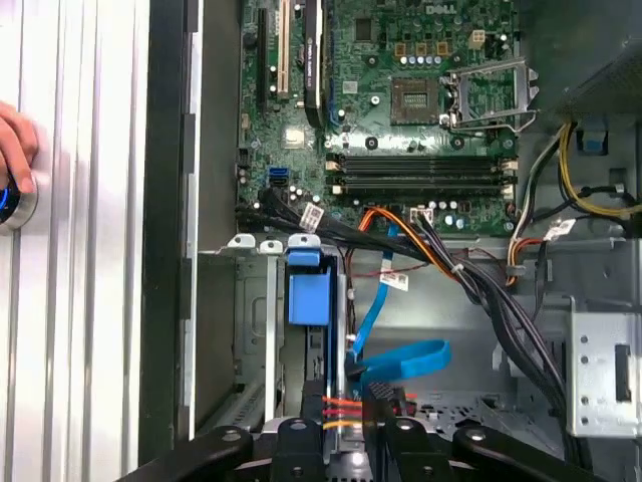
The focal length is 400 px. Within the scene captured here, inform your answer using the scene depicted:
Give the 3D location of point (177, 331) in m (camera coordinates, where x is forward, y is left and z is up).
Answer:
(0.203, 0.072, -0.044)

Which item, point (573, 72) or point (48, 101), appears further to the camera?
point (48, 101)

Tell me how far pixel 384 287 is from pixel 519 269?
11.8 centimetres

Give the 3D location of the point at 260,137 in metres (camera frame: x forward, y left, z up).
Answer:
(0.362, 0.053, 0.099)

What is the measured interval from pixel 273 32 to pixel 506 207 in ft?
0.86

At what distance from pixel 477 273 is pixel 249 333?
0.21m

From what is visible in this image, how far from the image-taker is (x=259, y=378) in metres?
0.35

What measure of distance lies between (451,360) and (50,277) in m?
0.40

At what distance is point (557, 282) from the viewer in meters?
0.28

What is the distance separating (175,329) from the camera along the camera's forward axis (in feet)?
0.67

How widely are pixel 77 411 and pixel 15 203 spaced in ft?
0.69

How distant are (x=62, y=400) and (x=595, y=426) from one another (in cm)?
43.8

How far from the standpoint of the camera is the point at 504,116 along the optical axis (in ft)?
1.13

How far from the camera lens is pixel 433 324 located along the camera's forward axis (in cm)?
36.3

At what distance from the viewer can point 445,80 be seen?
352 millimetres

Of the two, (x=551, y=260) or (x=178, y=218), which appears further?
(x=551, y=260)

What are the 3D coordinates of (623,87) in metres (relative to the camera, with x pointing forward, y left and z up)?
(0.284, -0.220, 0.114)

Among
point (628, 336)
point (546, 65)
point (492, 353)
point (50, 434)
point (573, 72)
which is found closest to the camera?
point (628, 336)

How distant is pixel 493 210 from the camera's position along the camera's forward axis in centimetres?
34.8

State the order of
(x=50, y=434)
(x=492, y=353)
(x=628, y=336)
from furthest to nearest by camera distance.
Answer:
(x=50, y=434) → (x=492, y=353) → (x=628, y=336)

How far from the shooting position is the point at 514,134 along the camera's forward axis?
0.35 m

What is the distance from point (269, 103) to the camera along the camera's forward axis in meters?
0.36
